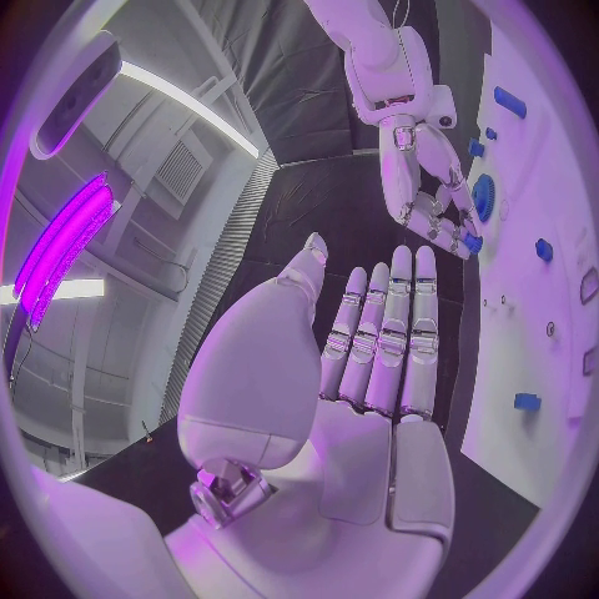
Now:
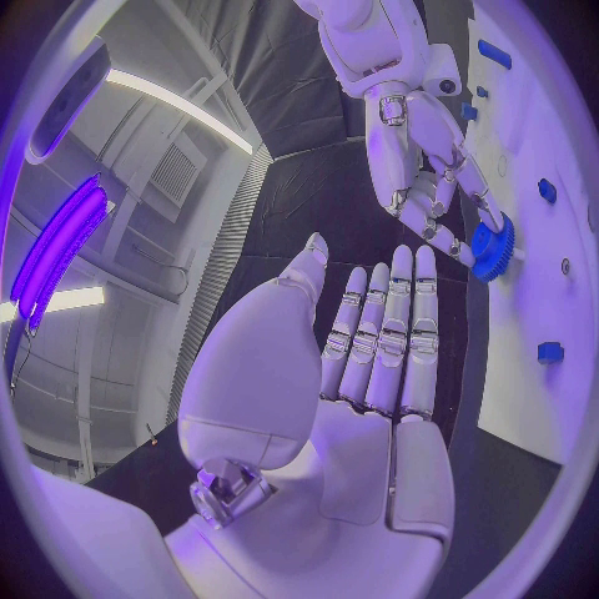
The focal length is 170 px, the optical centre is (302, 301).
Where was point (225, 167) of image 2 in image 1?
[230, 169]
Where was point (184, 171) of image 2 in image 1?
[189, 169]
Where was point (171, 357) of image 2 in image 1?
[168, 354]
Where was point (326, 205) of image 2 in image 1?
[329, 217]
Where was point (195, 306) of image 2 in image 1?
[194, 305]
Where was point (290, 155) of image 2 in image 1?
[295, 163]
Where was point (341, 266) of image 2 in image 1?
[341, 280]
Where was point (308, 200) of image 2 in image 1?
[312, 210]
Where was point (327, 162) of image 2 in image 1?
[332, 174]
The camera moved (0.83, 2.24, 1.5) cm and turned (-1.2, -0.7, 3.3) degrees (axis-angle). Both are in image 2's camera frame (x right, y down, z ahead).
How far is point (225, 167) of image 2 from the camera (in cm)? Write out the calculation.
Same point in image 1: (230, 169)
Lens distortion: too large to triangulate
Estimated depth ≈ 193.0 cm
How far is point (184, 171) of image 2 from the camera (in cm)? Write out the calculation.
Same point in image 1: (189, 169)
Lens distortion: too large to triangulate
Estimated depth ≈ 160.9 cm
